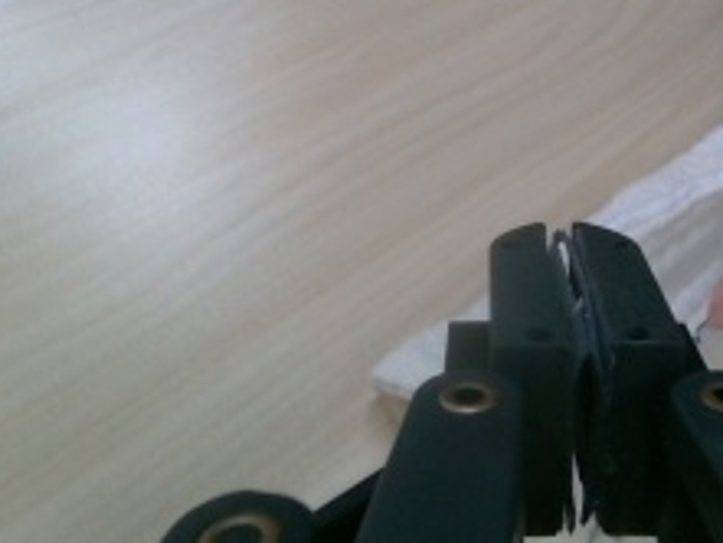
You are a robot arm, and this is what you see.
Query: Camera distance of pixel column 312, row 364?
[a] 101 cm
[b] 49 cm
[c] 210 cm
[d] 23 cm
Result: [d] 23 cm
Query: Camera distance of pixel column 135, row 178?
[a] 49 cm
[b] 30 cm
Result: [b] 30 cm
Query: Camera distance of pixel column 515, row 99?
[a] 68 cm
[b] 33 cm
Result: [b] 33 cm
Query: Camera distance of pixel column 443, row 17?
[a] 22 cm
[b] 7 cm
[c] 12 cm
[d] 38 cm
Result: [d] 38 cm
Query: Camera distance of pixel column 570, row 17?
[a] 81 cm
[b] 37 cm
[c] 17 cm
[d] 8 cm
Result: [b] 37 cm
Query: Camera distance of pixel column 580, row 112?
[a] 9 cm
[b] 32 cm
[c] 16 cm
Result: [b] 32 cm
Query: How far are pixel column 580, row 112 and pixel column 515, row 99 from each other?
[a] 3 cm
[b] 2 cm
Result: [a] 3 cm
Query: Distance of pixel column 279, row 446 from the lens?
[a] 82 cm
[b] 42 cm
[c] 22 cm
Result: [c] 22 cm
